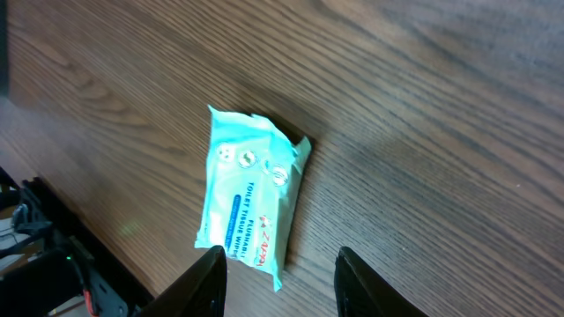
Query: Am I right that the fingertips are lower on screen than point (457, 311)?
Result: No.
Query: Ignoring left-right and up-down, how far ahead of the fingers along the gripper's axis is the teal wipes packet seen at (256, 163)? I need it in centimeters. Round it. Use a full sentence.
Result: For the fingertips to be even with the teal wipes packet, the arm must advance 10 cm.
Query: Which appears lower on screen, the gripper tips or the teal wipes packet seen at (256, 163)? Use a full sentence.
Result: The gripper tips are lower in the photo.
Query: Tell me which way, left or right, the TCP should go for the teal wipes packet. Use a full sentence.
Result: The side of the gripper that the teal wipes packet is on is the left.
